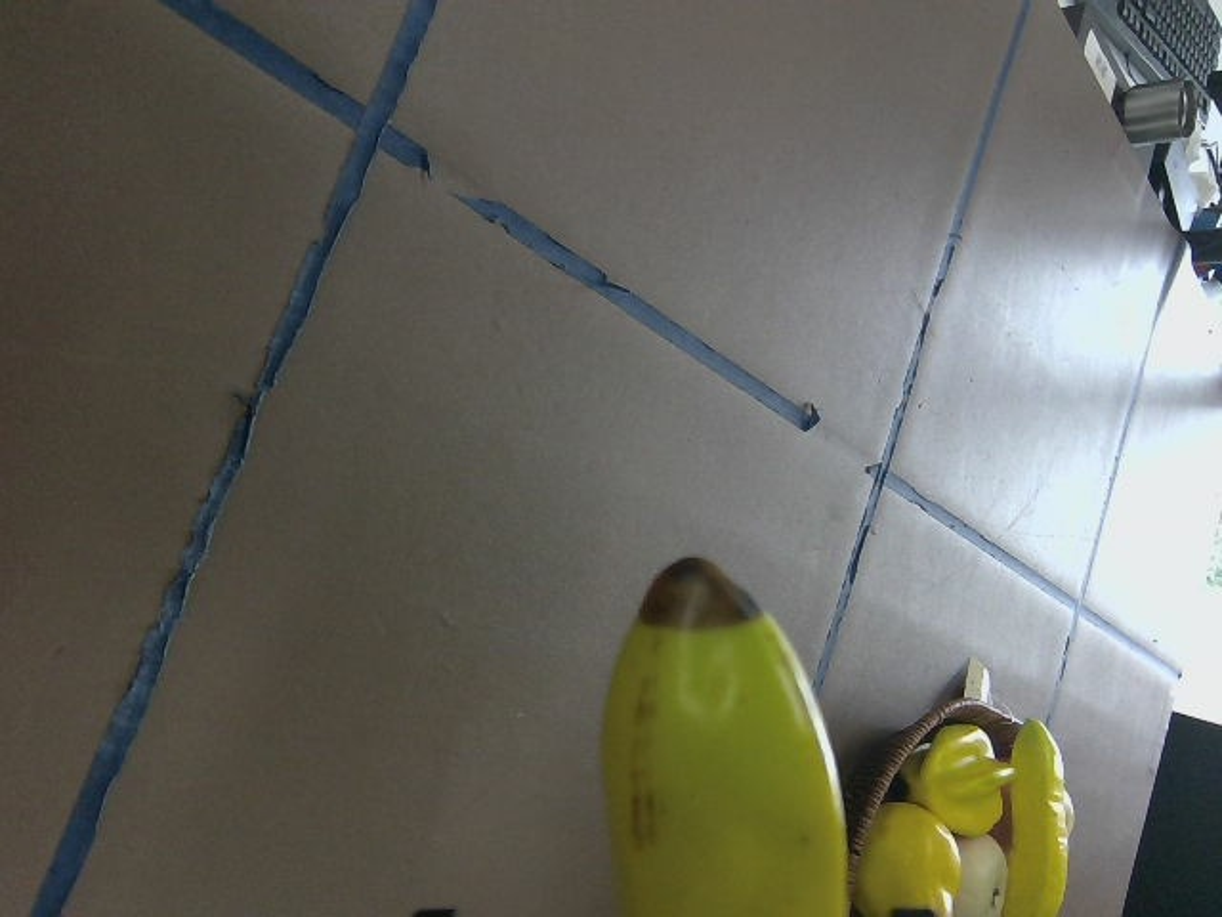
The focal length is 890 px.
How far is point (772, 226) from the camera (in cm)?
48.3
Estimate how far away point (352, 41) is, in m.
0.316
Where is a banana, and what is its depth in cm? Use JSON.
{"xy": [1037, 791], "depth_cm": 60.8}
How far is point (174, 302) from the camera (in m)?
0.288
